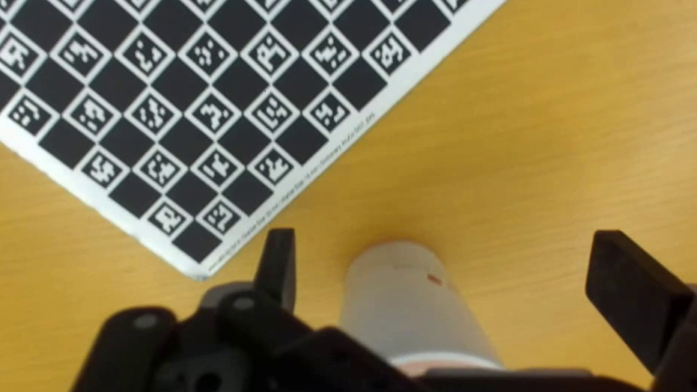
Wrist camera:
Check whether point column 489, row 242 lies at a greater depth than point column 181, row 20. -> yes
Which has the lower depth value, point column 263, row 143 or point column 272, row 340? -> point column 272, row 340
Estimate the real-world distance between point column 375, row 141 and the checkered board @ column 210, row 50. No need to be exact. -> 9 centimeters
